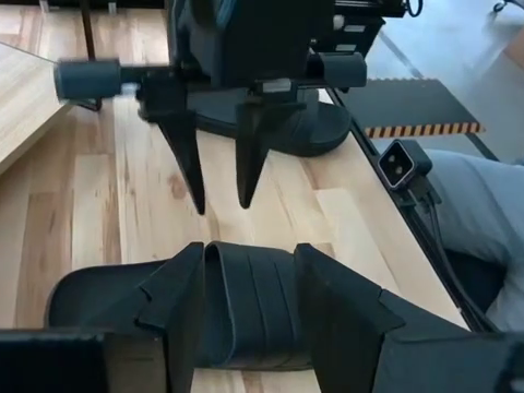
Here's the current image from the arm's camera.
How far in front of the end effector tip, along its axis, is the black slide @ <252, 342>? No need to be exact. approximately 11 cm
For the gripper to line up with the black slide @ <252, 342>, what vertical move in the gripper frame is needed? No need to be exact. down 13 cm
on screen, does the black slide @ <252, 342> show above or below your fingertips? below
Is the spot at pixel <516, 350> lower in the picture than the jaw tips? yes
